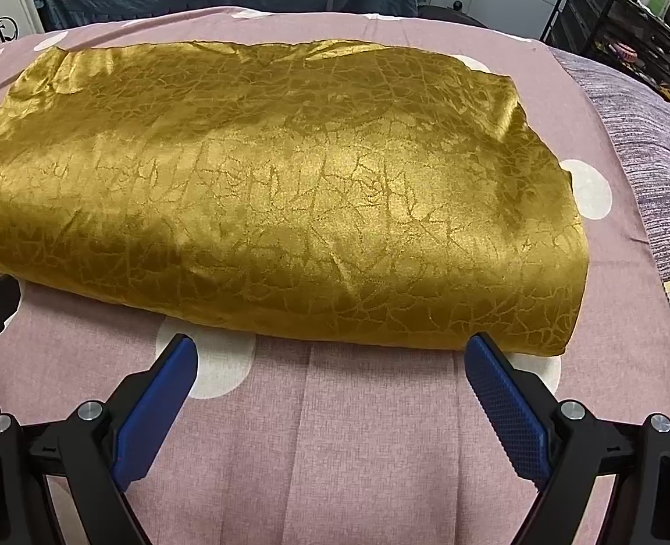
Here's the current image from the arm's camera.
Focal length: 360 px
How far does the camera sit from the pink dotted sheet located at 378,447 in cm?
approx. 19.7 centimetres
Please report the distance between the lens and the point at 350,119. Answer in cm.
approx. 19.7 centimetres
